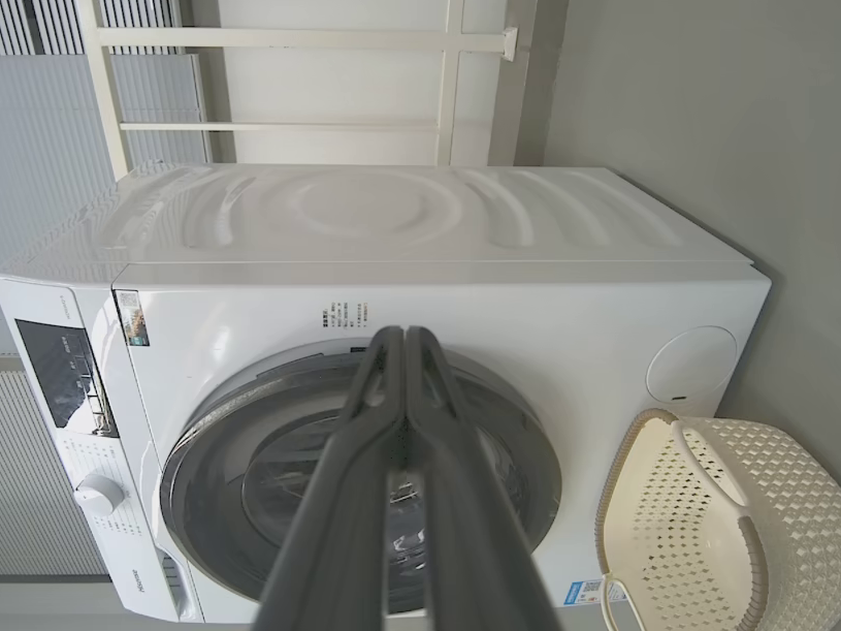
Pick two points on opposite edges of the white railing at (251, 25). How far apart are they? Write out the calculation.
Physical span: about 77.9 cm
Endpoints: (81, 33), (463, 17)
Span in the image = sqrt((463 - 81)^2 + (33 - 17)^2) = 382 px
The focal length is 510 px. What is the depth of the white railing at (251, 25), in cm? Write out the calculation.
Distance from the camera = focal length * physical span / span in the image = 510 * 77.9 / 382 = 104.0 cm
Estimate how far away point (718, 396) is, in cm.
56.5
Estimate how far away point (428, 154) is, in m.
1.233
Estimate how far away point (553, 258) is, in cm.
51.4
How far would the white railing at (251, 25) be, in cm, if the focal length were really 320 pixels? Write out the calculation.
Distance from the camera = focal length * physical span / span in the image = 320 * 77.9 / 382 = 65.3 cm
